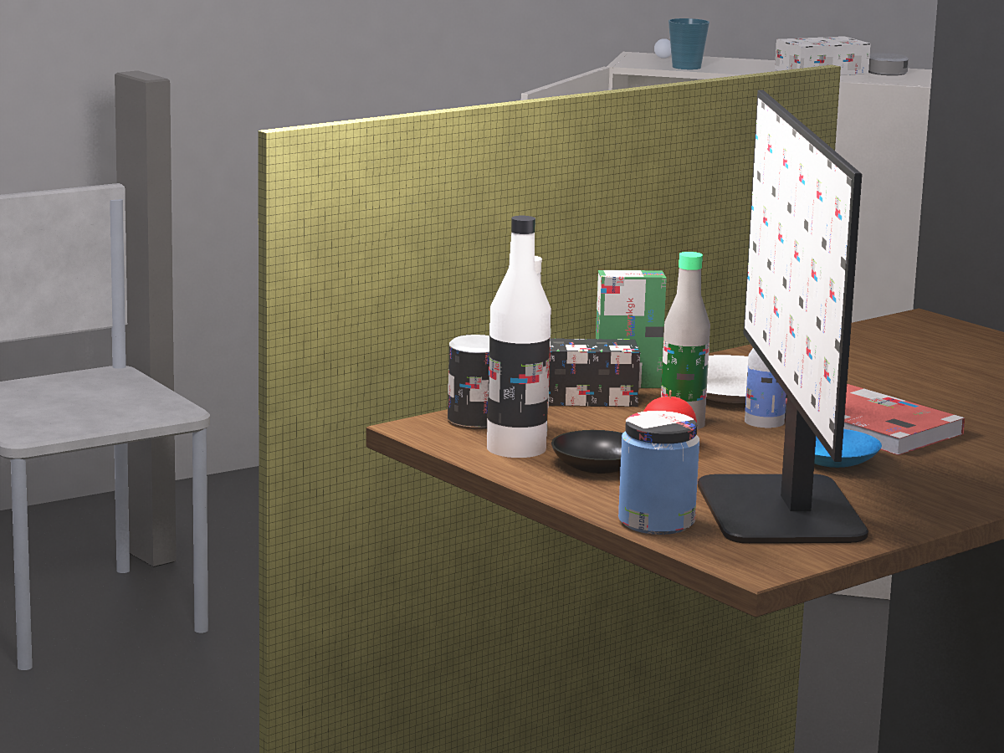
Give the depth of the bottle at (687, 340) relative to the camera. [cm] Format: JSON
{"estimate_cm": 307}
is the camera less than 200 centimeters away from the spot at pixel (500, 350)
Format: JSON
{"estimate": false}
Which object has the greater depth, the box at (634, 315) or the jar at (658, 473)? Format: JSON
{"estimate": "box"}
What's the distance from my viewpoint to the can at (468, 381) (cm)? Format: JSON
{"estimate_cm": 306}
Camera-to-spot at pixel (764, 146) range (cm)? Format: JSON
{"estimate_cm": 288}
How far from the camera would you say the spot at pixel (535, 122) is (cm)? Format: JSON
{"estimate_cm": 343}
